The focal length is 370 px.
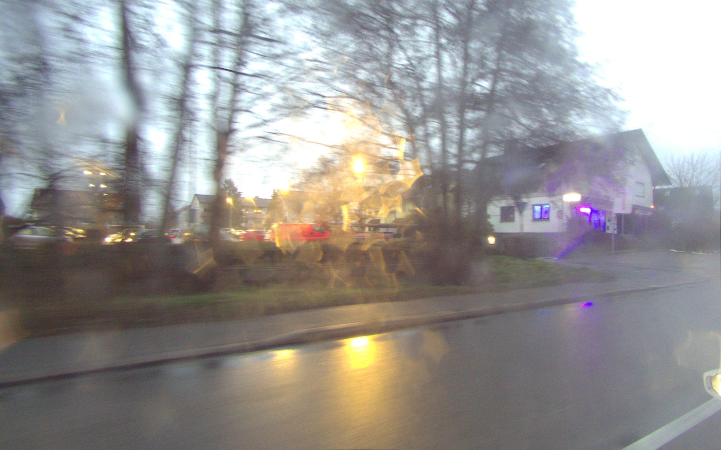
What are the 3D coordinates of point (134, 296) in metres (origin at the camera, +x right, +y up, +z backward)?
(-4.68, -1.36, -7.57)

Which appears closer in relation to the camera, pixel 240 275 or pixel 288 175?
pixel 240 275

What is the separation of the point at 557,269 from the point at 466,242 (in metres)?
3.23

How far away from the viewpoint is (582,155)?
1038 centimetres

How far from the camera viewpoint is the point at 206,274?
8551 mm

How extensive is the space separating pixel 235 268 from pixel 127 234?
14.8 feet

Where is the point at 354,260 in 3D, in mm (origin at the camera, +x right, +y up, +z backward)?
(-349, -1275, -14744)

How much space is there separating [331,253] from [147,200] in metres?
7.77

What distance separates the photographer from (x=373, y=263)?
48.2 feet

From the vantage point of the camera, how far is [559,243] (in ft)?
77.6

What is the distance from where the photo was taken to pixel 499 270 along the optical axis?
14.7 meters

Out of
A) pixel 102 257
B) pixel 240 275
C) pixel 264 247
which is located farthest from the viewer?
pixel 264 247

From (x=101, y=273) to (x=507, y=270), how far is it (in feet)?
43.2

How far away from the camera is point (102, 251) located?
24.8 feet

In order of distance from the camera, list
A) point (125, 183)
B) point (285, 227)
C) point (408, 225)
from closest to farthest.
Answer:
point (125, 183) < point (285, 227) < point (408, 225)

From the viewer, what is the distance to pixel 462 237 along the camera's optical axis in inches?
568

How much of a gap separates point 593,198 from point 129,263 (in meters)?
14.8

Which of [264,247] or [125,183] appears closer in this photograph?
[125,183]

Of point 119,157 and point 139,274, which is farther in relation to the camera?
point 119,157

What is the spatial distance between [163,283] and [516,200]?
16.1m

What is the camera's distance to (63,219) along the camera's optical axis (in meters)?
7.28

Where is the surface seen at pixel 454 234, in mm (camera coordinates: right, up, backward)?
(3603, -273, -14645)

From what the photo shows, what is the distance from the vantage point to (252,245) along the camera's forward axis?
14282 millimetres
